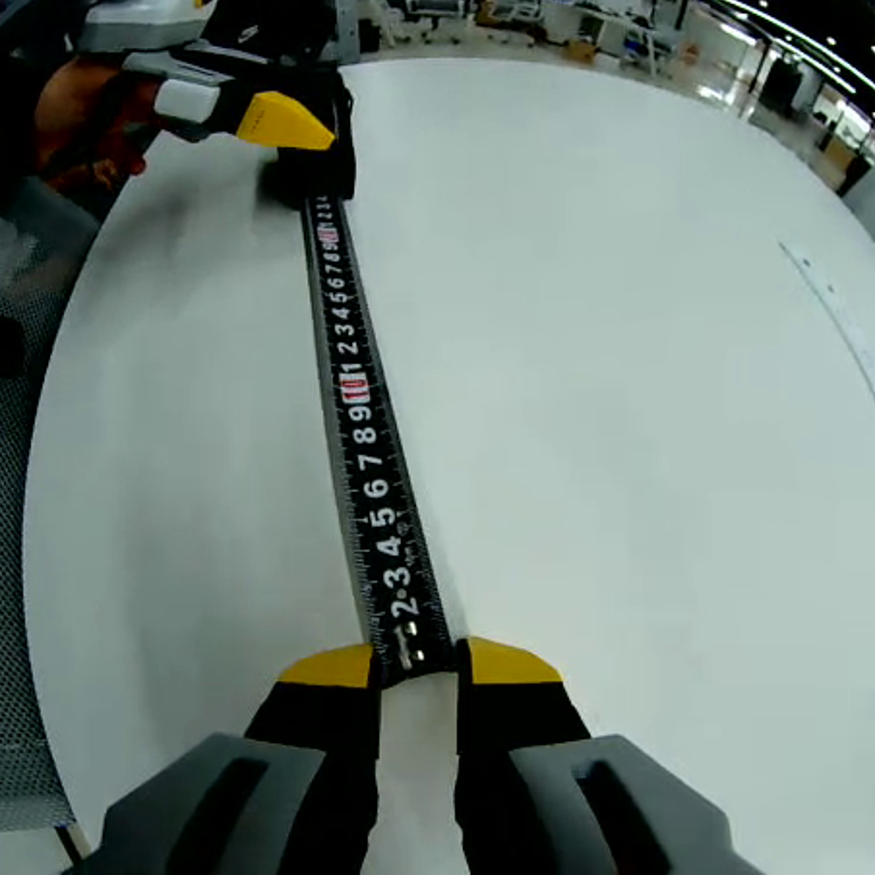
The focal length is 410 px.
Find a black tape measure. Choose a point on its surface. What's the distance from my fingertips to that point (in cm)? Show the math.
Where the fingertips would meet: at (434, 624), depth ~ 12.5 cm
Black tape measure: at (384, 537), depth ~ 11.9 cm
Ahead = object depth - fingertip depth = 11.9 - 12.5 = -0.6 cm
Right of the fingertips ~ -1.5 cm
Down from the fingertips ~ -3.2 cm
Distance = sqrt(ahead**2 + right**2 + down**2) = sqrt((-0.6)**2 + (-1.5)**2 + (-3.2)**2) = 3.6 cm
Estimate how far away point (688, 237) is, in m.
0.22
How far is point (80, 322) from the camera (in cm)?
19.1
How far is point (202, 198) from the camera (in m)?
0.23
